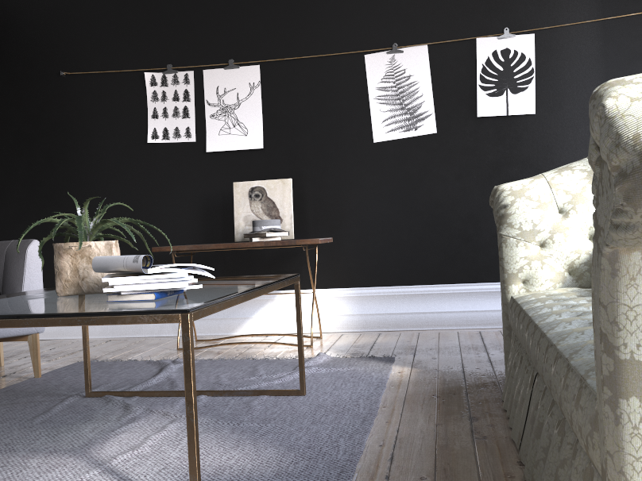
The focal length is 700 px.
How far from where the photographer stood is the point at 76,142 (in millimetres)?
5658

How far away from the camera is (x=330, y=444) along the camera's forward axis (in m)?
2.46

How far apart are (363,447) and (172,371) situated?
181 cm

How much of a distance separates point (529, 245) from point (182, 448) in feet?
5.87

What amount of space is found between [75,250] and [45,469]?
74 centimetres

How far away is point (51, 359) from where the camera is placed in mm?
4675

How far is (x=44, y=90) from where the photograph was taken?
18.7 feet

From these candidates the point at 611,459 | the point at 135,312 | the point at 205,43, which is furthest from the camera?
the point at 205,43

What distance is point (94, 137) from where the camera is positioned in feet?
18.5

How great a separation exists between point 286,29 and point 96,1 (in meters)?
1.59

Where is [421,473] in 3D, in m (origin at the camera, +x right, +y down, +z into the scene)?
(0.30, 0.71, 2.15)

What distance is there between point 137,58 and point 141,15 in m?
0.34

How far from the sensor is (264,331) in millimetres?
5376

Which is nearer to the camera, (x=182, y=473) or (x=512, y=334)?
(x=182, y=473)

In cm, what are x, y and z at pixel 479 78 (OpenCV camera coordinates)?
(114, -117, 510)

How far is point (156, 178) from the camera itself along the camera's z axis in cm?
555

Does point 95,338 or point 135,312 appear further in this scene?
point 95,338

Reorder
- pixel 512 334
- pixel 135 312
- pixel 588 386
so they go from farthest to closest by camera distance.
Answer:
pixel 512 334, pixel 135 312, pixel 588 386

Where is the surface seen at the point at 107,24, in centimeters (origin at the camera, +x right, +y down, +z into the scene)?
(-171, -174, 559)

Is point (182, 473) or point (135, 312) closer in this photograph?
point (135, 312)

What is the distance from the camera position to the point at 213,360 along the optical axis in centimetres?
428

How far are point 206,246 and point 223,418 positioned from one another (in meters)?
1.92

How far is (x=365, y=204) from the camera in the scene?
17.3 ft
